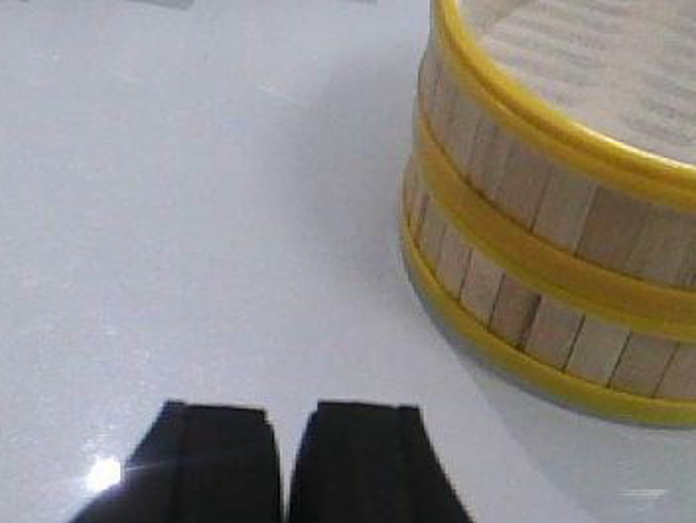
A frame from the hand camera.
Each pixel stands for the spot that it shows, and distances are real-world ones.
A straight line from the point at (x=121, y=131) to the point at (x=135, y=332) would be 142 millimeters long.
Along the camera's viewing axis, the point at (x=643, y=316) is 371 millimeters out.
Relative to the camera, the point at (x=139, y=56) sits at a depth of 564 millimeters.
The point at (x=139, y=56) and the point at (x=608, y=150) sit about 324 millimeters from each other.
Of the point at (x=135, y=332) and the point at (x=121, y=131), the more remote from the camera is the point at (x=121, y=131).
